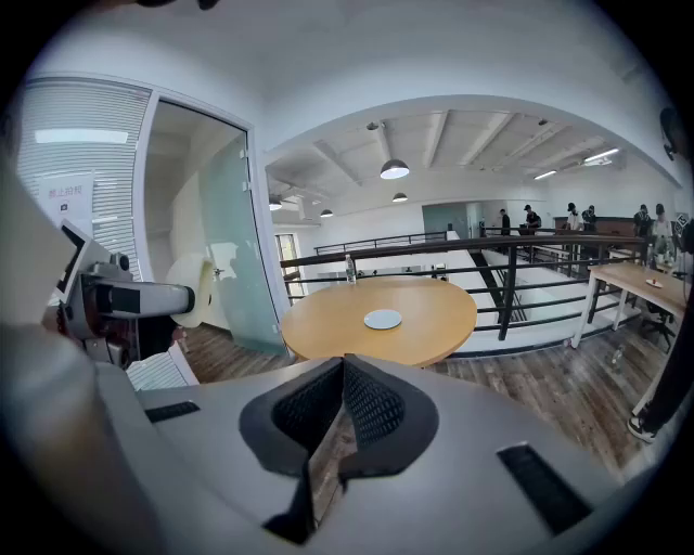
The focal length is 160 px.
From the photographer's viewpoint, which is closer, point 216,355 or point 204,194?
point 204,194

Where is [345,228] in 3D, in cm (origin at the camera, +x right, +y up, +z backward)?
(-6.0, 197.6, -690.8)

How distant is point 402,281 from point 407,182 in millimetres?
6146

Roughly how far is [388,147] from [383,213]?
106.14 inches

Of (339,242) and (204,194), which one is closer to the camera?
(204,194)

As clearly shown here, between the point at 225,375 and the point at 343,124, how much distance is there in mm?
2815

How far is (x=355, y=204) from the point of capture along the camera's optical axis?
21.270 ft

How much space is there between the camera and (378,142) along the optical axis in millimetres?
3560

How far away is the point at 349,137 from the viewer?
3.306 meters

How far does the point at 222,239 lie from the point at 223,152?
3.133 feet

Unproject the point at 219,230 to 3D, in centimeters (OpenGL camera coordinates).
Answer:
(-139.3, 47.8, -150.0)

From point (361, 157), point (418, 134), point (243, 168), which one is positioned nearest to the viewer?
point (243, 168)

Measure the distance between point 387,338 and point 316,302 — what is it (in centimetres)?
55.5

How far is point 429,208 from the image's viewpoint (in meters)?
5.912

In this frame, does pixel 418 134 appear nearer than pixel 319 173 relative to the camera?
Yes

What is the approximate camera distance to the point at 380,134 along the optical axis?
3117 mm

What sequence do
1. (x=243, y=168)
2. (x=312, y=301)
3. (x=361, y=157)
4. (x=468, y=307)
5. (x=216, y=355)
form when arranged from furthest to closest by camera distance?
(x=361, y=157) → (x=216, y=355) → (x=243, y=168) → (x=312, y=301) → (x=468, y=307)

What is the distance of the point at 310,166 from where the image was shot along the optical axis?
14.295 feet

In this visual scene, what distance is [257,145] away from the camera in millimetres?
1244

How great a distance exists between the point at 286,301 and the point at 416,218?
614.0 cm

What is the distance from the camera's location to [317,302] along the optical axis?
3.200 ft

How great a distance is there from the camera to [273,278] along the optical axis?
4.853 feet

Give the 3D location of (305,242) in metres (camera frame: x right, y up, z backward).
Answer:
(-1.826, 1.394, -7.005)
